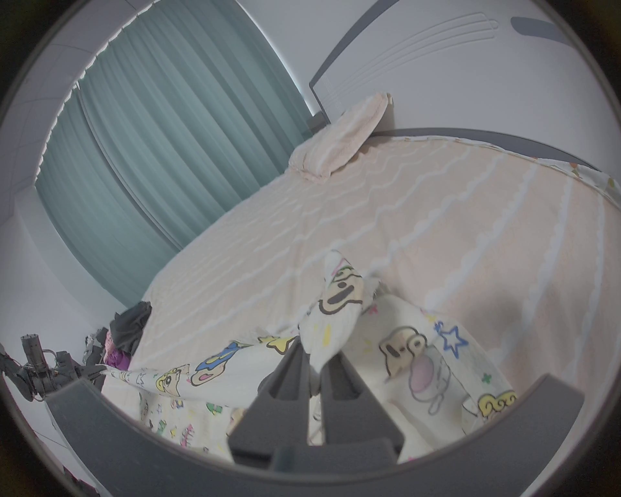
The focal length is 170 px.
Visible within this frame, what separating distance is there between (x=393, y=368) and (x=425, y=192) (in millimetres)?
261

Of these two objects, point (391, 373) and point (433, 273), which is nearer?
point (391, 373)

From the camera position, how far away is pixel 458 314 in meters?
0.11

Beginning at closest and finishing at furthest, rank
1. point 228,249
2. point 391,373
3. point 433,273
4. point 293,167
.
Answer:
point 391,373
point 433,273
point 228,249
point 293,167

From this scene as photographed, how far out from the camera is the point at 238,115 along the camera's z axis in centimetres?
105.9

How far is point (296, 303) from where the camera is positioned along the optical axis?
0.716ft

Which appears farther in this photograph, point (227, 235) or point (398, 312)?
point (227, 235)

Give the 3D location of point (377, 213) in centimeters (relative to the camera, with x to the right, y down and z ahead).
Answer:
(11.2, -6.0, 26.4)

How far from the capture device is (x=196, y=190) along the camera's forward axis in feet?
4.11

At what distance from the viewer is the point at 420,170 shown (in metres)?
0.29

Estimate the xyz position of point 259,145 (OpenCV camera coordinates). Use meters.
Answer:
(-0.424, -0.870, 1.233)

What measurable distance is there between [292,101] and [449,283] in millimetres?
1662

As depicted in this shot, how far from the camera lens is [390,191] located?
0.939 feet

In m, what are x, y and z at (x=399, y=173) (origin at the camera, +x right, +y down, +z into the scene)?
(0.192, -0.163, 0.316)

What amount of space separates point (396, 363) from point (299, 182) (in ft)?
2.16

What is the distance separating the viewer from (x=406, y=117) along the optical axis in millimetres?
440

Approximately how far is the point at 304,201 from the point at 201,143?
1.30 metres

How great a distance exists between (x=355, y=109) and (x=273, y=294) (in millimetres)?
680

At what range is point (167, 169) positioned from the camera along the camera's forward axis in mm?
1079

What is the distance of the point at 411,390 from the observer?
0.293 feet

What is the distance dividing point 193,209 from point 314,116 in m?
1.32

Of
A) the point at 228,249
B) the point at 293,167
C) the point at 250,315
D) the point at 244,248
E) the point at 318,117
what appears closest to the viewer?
the point at 250,315

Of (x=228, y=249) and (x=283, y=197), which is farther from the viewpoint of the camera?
(x=283, y=197)
